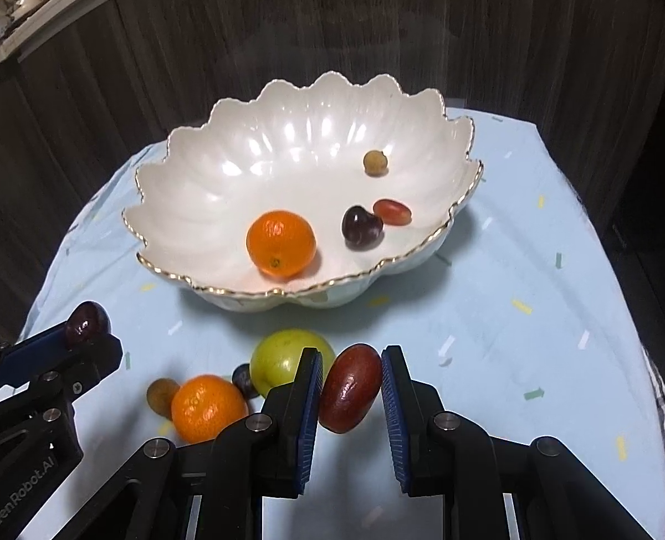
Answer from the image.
Q: How far off is the surface at <214, 24> from the surface at <182, 201>?
A: 15 in
B: 30 in
A: A
Q: How far off is the surface at <438, 325> from the surface at <406, 99>?
A: 39 in
B: 24 in
C: 9 in
D: 14 in
A: C
Q: How far off is the surface at <260, 153> from the surface at <91, 250>?
A: 13 in
B: 6 in
C: 8 in
D: 4 in
A: C
Q: Depth of the surface at <214, 24> from the viewer?
A: 17 in
B: 61 in
C: 32 in
A: A
Q: Which object, the surface at <391, 325> or the surface at <182, 201>, has more distance to the camera?
A: the surface at <391, 325>
B: the surface at <182, 201>
A: B
Q: what depth is the surface at <91, 250> at
A: 12 in
B: 26 in
C: 57 in
D: 5 in
A: A
Q: Nearer to camera: the surface at <260, 153>, or the surface at <406, 99>?
A: the surface at <406, 99>
B: the surface at <260, 153>
A: A
